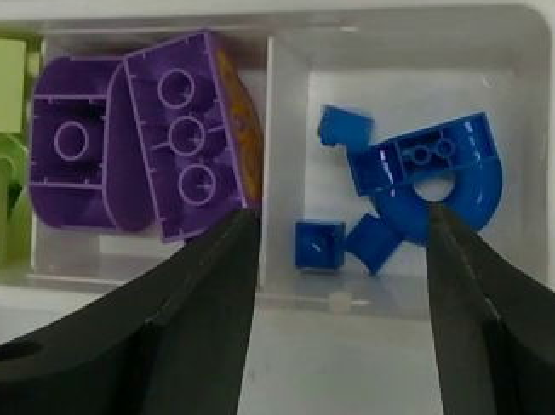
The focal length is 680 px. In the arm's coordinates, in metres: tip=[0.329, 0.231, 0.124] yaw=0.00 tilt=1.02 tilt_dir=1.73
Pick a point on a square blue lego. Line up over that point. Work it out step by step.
Square blue lego: pixel (320, 240)
Where the gripper would land: (410, 219)
Offset right in the image ≈ -0.032 m
Offset up in the image ≈ -0.007 m
Image right, in the arm's axes = (cos(yaw), sin(yaw)) = (cos(0.00), sin(0.00)) = (1.000, 0.000)
Image up, in the arm's axes = (-sin(yaw), cos(yaw)) = (0.000, 1.000)
Move = offset right × image right + offset up × image up = -0.032 × (1.000, 0.000) + (-0.007) × (0.000, 1.000) = (-0.032, -0.007) m
Target = tip + move = (0.329, 0.231) + (-0.032, -0.007) = (0.297, 0.224) m
Length of the move = √((-0.032)² + (-0.007)²) = 0.033 m
Lined up before moving (within 0.02 m)? 0.033 ≥ 0.02, so no
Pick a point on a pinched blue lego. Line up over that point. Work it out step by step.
Pinched blue lego: pixel (407, 159)
Where the gripper would land: (410, 219)
Offset right in the image ≈ 0.001 m
Offset up in the image ≈ 0.020 m
Image right, in the arm's axes = (cos(yaw), sin(yaw)) = (cos(0.00), sin(0.00)) = (1.000, 0.000)
Image up, in the arm's axes = (-sin(yaw), cos(yaw)) = (0.000, 1.000)
Move = offset right × image right + offset up × image up = 0.001 × (1.000, 0.000) + 0.020 × (0.000, 1.000) = (0.001, 0.020) m
Target = tip + move = (0.329, 0.231) + (0.001, 0.020) = (0.330, 0.251) m
Length of the move = √(0.001² + 0.020²) = 0.02002 m
Lined up before moving (within 0.02 m)? 0.02002 ≥ 0.02, so no
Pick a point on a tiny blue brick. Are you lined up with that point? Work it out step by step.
Tiny blue brick: pixel (344, 128)
Where the gripper would land: (410, 219)
Offset right in the image ≈ -0.023 m
Offset up in the image ≈ 0.032 m
Image right, in the arm's axes = (cos(yaw), sin(yaw)) = (cos(0.00), sin(0.00)) = (1.000, 0.000)
Image up, in the arm's axes = (-sin(yaw), cos(yaw)) = (0.000, 1.000)
Move = offset right × image right + offset up × image up = -0.023 × (1.000, 0.000) + 0.032 × (0.000, 1.000) = (-0.023, 0.032) m
Target = tip + move = (0.329, 0.231) + (-0.023, 0.032) = (0.306, 0.263) m
Length of the move = √((-0.023)² + 0.032²) = 0.039 m
Lined up (within 0.02 m)? 0.039 ≥ 0.02, so no
